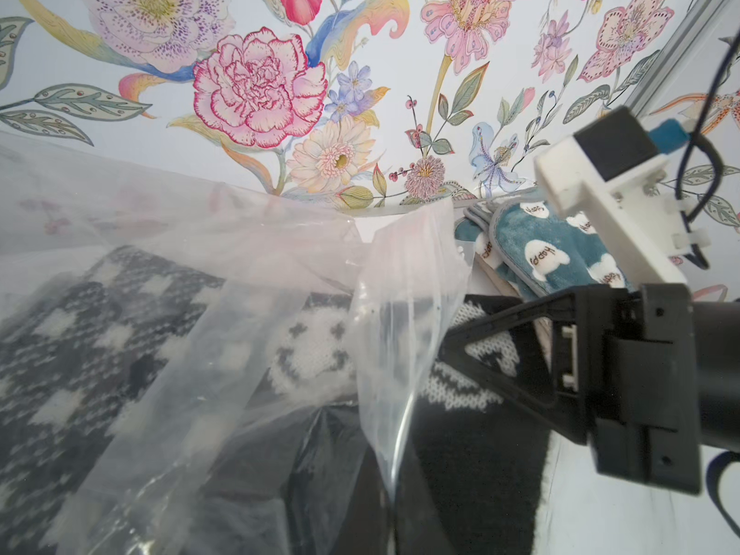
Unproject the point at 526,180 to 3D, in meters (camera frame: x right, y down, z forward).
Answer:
(0.375, -0.216, 0.709)

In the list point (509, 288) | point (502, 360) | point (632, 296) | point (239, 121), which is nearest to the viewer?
point (632, 296)

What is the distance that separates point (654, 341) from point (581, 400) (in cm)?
3.8

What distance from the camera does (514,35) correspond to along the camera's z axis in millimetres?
450

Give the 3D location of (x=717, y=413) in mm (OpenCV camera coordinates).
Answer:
(123, 45, 101)

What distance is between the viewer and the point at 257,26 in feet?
1.125

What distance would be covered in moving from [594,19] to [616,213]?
0.565 m

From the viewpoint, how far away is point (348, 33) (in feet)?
1.236

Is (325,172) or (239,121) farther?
(325,172)

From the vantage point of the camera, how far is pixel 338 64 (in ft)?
1.302

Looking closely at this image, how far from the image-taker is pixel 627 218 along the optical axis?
5.15 inches

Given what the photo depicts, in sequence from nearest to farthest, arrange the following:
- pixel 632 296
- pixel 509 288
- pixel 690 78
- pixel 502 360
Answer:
pixel 632 296 < pixel 502 360 < pixel 509 288 < pixel 690 78

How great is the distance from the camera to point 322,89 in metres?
0.411

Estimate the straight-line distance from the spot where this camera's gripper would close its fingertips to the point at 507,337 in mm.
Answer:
88

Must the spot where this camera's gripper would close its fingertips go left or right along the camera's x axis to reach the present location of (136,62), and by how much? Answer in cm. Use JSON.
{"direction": "left", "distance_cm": 24.3}

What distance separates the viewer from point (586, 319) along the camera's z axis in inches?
4.88

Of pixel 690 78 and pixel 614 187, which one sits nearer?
pixel 614 187

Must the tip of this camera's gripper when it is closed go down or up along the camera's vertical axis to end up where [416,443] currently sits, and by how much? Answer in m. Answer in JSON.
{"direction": "down", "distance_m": 0.022}

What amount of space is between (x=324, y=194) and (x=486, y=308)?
1.327ft

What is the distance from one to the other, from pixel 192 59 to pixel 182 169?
125 mm

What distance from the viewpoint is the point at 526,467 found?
5.28 inches

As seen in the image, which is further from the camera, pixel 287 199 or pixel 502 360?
pixel 287 199

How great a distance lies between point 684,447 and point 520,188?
0.731 metres

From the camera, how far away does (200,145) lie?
1.328 feet

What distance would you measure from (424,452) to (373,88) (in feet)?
1.438

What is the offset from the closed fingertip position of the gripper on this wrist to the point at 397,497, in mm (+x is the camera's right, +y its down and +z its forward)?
(-1, -3, -26)

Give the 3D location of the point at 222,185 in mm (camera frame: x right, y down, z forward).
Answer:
(-204, -120, 449)
